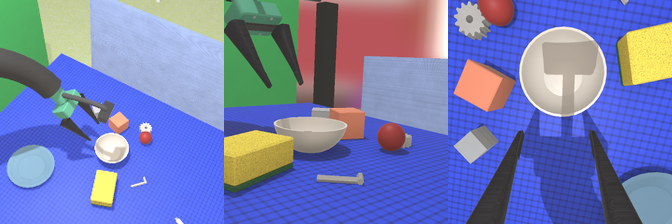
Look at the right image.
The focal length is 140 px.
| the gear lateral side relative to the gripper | left |
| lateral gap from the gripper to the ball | left: 7.3 centimetres |
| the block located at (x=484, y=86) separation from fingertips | 11.0 centimetres |
